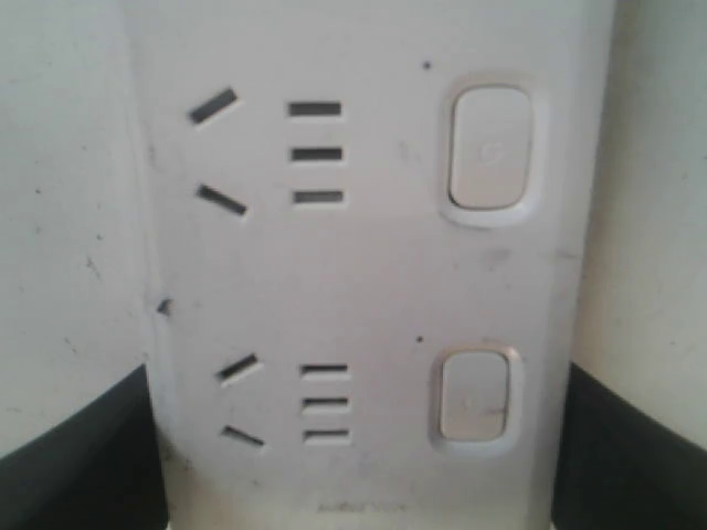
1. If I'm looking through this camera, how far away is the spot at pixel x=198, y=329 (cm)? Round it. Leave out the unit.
8
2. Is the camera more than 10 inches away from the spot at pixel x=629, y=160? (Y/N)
N
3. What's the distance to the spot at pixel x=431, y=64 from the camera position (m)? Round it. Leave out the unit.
0.07
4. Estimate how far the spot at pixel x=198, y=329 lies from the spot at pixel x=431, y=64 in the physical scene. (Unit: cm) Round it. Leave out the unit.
5
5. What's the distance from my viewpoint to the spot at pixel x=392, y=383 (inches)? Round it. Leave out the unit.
3
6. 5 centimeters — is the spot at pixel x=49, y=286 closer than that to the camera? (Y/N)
N
